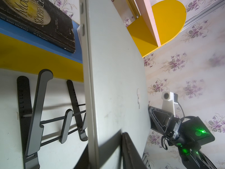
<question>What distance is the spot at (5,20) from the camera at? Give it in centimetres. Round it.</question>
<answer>19 cm.</answer>
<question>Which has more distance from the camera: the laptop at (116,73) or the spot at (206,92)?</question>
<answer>The spot at (206,92).</answer>
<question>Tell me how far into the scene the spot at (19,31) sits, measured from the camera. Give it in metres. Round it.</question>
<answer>0.21 m.</answer>
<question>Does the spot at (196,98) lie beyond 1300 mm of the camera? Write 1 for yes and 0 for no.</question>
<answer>0</answer>
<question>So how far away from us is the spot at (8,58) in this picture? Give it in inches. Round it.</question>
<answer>11 in.</answer>
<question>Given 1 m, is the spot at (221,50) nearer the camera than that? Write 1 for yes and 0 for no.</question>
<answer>1</answer>
